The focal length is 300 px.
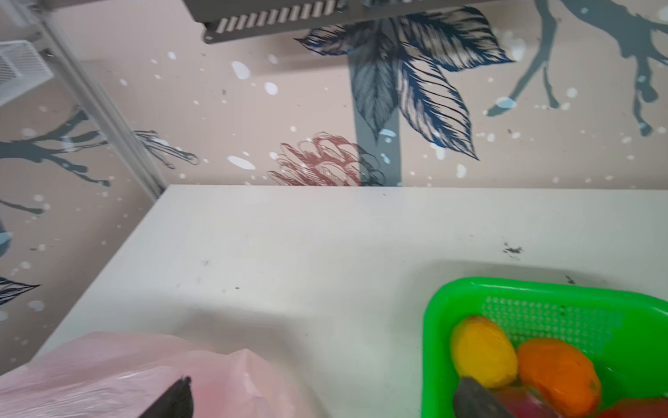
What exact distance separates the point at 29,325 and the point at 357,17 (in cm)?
75.4

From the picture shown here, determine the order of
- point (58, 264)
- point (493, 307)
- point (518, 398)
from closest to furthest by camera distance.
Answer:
1. point (518, 398)
2. point (493, 307)
3. point (58, 264)

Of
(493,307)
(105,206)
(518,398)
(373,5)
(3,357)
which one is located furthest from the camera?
(105,206)

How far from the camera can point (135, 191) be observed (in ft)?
2.46

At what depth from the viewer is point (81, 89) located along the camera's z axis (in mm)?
609

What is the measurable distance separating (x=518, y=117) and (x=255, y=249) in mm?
513

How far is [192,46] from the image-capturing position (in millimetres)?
544

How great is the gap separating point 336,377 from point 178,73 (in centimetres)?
58.7

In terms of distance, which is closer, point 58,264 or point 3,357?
point 3,357

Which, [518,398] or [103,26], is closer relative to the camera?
[518,398]

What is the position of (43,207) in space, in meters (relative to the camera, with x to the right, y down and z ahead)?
(-0.568, -0.003, 0.562)

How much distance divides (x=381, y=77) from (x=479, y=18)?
155 millimetres

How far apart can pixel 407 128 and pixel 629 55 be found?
1.007 feet

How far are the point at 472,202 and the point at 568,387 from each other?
327 millimetres

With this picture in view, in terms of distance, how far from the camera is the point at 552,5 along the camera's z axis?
0.41m

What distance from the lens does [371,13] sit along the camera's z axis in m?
0.31

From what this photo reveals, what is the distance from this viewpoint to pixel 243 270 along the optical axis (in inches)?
21.34

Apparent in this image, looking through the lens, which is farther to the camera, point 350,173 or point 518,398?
point 350,173

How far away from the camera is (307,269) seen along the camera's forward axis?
0.52 metres

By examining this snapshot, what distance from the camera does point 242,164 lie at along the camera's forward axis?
70.4cm

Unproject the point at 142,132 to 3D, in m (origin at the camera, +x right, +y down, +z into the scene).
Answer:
(-0.456, -0.169, 0.699)

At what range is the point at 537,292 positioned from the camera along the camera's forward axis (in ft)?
1.07

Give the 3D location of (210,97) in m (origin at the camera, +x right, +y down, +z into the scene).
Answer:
(-0.252, -0.211, 0.606)
